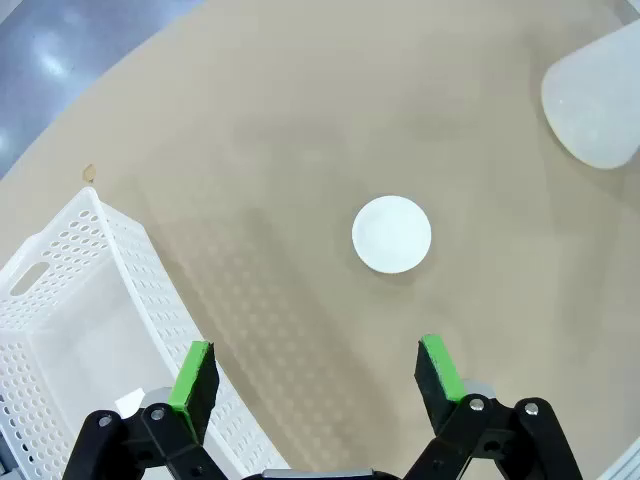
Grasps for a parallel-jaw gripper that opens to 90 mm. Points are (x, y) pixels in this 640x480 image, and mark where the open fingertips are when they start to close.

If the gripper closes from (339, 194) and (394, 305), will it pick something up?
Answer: No

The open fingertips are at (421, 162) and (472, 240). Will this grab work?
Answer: No

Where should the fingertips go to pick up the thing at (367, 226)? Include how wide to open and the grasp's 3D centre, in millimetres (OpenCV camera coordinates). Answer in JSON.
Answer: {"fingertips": [[356, 193], [421, 281]], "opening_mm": 77, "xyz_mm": [49, -7, 251]}

